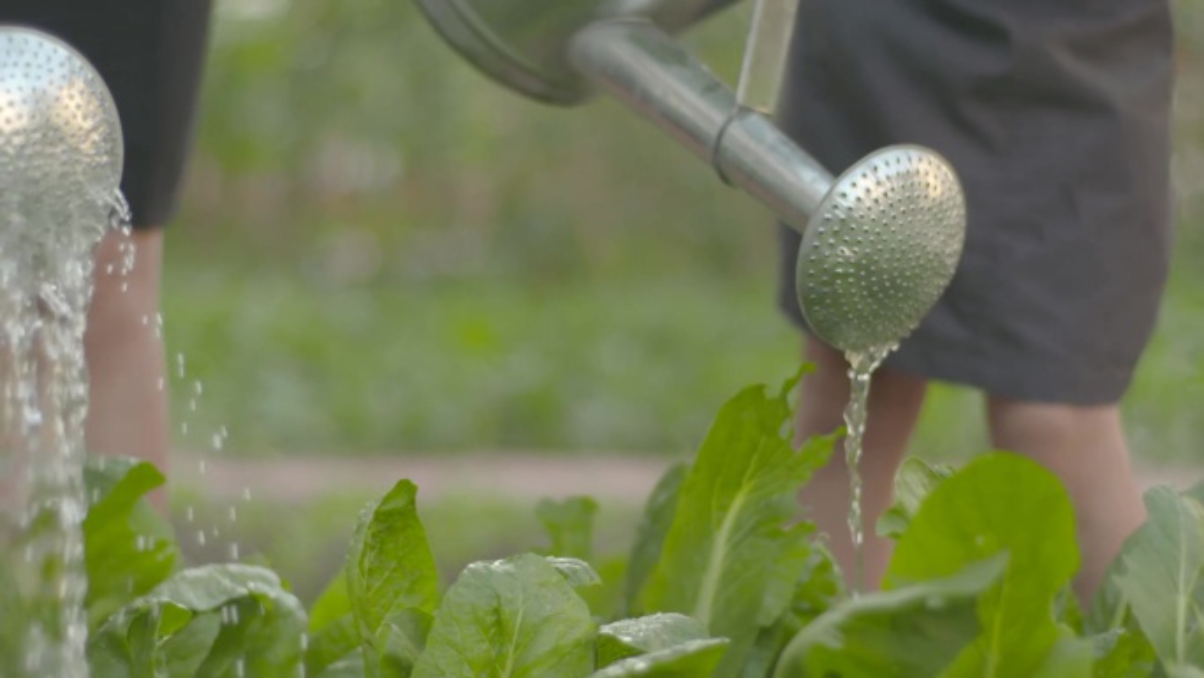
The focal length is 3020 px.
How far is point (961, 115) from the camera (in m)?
2.431
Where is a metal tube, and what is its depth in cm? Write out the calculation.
Pixel: (699, 115)
Edges: (587, 27), (819, 203)
Size in pixels = sqrt((819 - 587)^2 + (203 - 27)^2) = 291 px
True size: about 19.0 cm
Distance from the camera = focal length * true size / size in pixels = 3020 * 19.0 / 291 = 197.2 cm
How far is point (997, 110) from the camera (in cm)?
243.1
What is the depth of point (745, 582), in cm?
183.2
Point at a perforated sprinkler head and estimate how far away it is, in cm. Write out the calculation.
Pixel: (880, 249)
Edges: (831, 344), (932, 152)
Size in pixels = sqrt((932 - 831)^2 + (344 - 152)^2) = 217 px
True size: about 13.1 cm
Distance from the camera = focal length * true size / size in pixels = 3020 * 13.1 / 217 = 182.3 cm
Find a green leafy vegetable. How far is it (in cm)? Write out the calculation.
Pixel: (391, 578)
Edges: (375, 675), (398, 483)
Size in pixels = sqrt((398 - 375)^2 + (675 - 483)^2) = 193 px
True size: about 11.2 cm
Distance from the camera = focal length * true size / size in pixels = 3020 * 11.2 / 193 = 175.3 cm
